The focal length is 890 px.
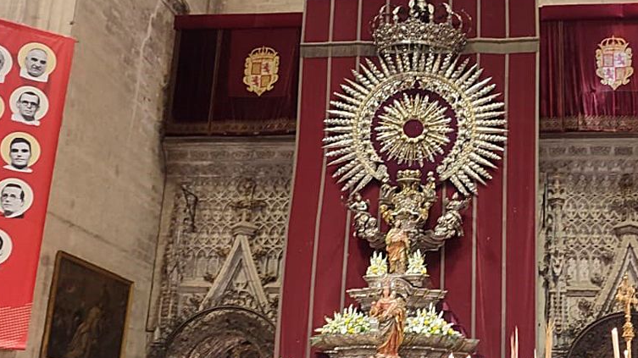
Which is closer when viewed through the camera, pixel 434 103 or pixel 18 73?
pixel 18 73

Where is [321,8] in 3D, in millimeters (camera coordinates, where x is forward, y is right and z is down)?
(12255, 37, -2343)

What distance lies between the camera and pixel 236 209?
1337 centimetres

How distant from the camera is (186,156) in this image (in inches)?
536

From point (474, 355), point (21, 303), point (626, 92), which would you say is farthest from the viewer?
point (626, 92)

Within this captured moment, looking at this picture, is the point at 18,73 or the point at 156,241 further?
the point at 156,241

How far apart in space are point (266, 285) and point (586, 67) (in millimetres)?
5528

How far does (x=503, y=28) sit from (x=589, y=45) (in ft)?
5.19

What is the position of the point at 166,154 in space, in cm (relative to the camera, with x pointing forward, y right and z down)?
(1366, -229, -37)

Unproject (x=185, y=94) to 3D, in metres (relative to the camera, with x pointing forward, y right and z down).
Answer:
(13.66, -2.00, -1.28)

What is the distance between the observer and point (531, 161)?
1104cm

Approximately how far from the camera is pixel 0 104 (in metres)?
8.12

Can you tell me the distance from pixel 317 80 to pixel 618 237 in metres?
4.68

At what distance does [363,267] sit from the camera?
11.0 m

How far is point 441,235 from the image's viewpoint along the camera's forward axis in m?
10.7

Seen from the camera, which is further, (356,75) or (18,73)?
(356,75)

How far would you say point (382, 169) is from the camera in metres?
11.2

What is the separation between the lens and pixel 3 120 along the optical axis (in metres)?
8.11

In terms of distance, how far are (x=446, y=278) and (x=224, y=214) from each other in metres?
3.99

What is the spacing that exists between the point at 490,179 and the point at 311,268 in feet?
8.17

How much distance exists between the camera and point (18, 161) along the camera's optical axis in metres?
8.12

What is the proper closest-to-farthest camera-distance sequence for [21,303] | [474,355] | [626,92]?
[21,303], [474,355], [626,92]

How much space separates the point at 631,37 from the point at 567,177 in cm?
217
